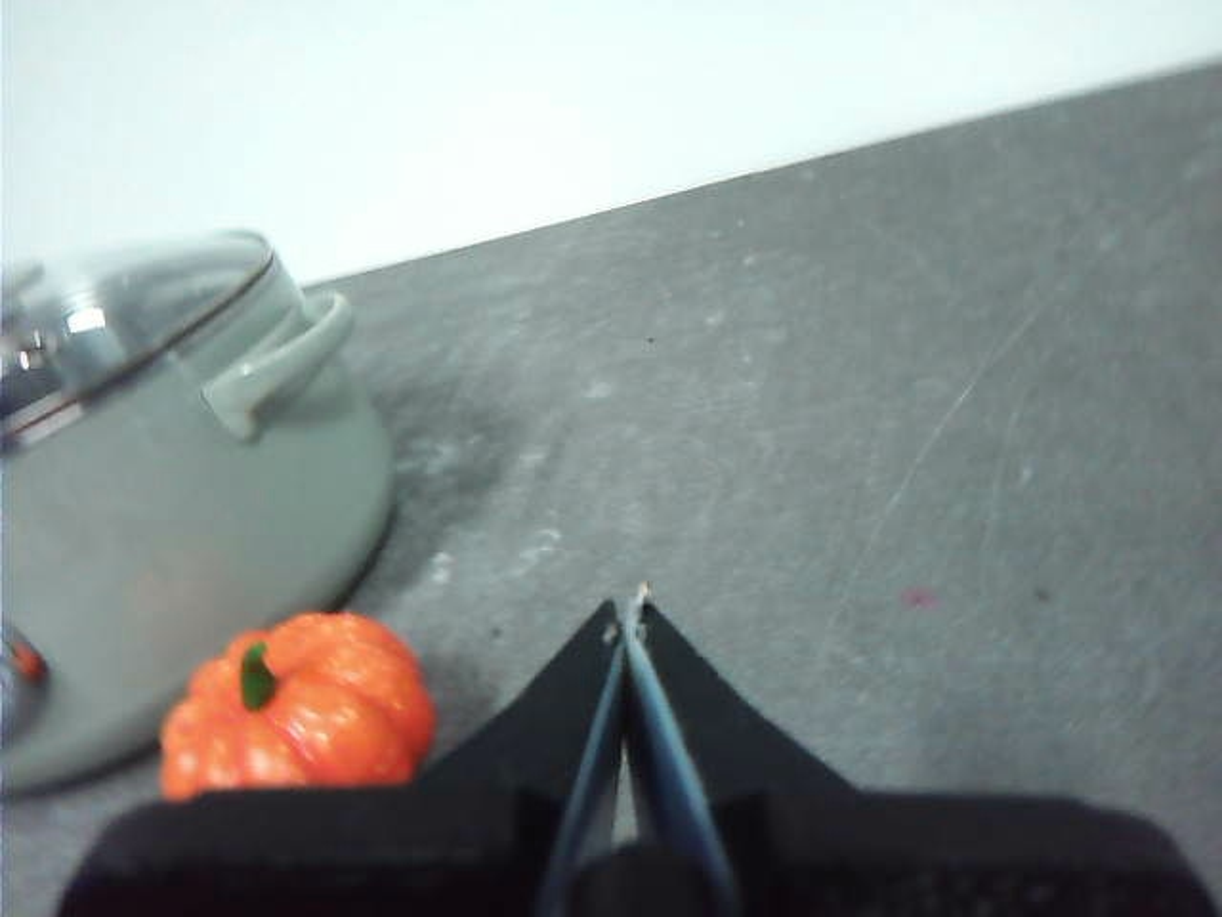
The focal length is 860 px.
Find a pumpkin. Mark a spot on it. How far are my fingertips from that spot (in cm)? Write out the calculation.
Where the fingertips would meet: at (625, 621), depth: about 13.4 cm
Pumpkin: at (312, 702), depth: about 25.9 cm
Ahead = object depth - fingertip depth = 25.9 - 13.4 = 12.5 cm
Right of the fingertips: about -9.4 cm
Down from the fingertips: about 4.8 cm
Total distance = sqrt(ahead^2 + right^2 + down^2) = sqrt(12.5^2 + (-9.4)^2 + 4.8^2) = 16.4 cm
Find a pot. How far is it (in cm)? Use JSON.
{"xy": [197, 453], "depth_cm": 30.8}
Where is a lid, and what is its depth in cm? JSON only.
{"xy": [86, 319], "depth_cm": 44.5}
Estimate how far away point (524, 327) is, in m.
0.601
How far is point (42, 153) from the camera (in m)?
0.844
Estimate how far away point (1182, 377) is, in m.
0.339
